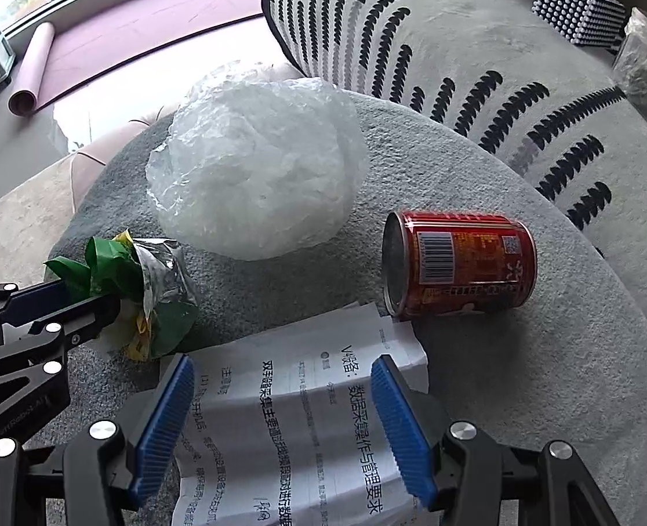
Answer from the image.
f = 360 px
- Report the depth value at the sofa at <486, 73>.
[1] 4.6 inches
[2] 2.6 inches
[3] 14.7 inches
[4] 8.3 inches
- 3
- For this image, determine the depth of the creased printed paper sheet at <300, 479>.
[1] 12.4 inches
[2] 3.7 inches
[3] 6.7 inches
- 3
- Identify the one closer to the camera: point <487, 34> or the rolled mat at <31, 73>.
[1] the rolled mat at <31, 73>
[2] point <487, 34>
- 2
- Is point <193, 145> or is point <164, 84> the farther one from the camera?
[1] point <193, 145>
[2] point <164, 84>
- 2
- Quick one: point <334, 282> nearer the lens than point <534, 47>?
[1] No
[2] Yes
- 2
